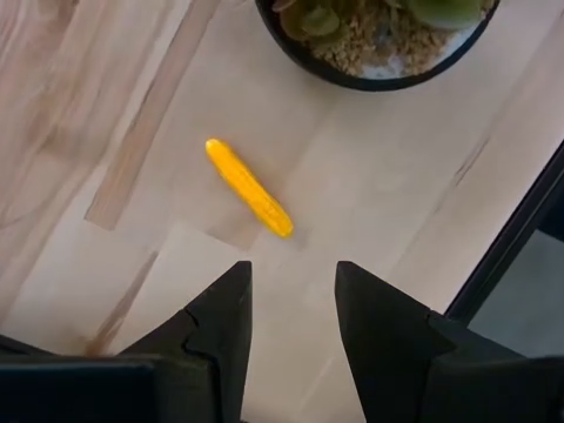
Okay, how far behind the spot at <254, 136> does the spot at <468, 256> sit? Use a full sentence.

In this image, the spot at <468, 256> is behind the spot at <254, 136> by roughly 5 centimetres.

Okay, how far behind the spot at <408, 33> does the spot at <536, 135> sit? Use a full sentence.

In this image, the spot at <536, 135> is behind the spot at <408, 33> by roughly 9 centimetres.

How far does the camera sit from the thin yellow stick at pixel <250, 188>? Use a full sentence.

The distance from the camera to the thin yellow stick at pixel <250, 188> is 20 centimetres.

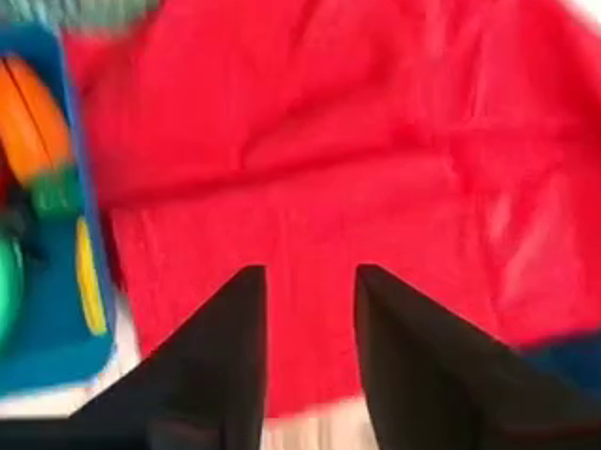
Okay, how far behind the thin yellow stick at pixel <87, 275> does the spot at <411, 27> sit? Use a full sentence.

In this image, the spot at <411, 27> is behind the thin yellow stick at pixel <87, 275> by roughly 8 centimetres.

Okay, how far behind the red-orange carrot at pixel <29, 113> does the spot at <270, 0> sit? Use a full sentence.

In this image, the spot at <270, 0> is behind the red-orange carrot at pixel <29, 113> by roughly 7 centimetres.

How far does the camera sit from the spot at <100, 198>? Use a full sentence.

The distance from the camera to the spot at <100, 198> is 36 centimetres.

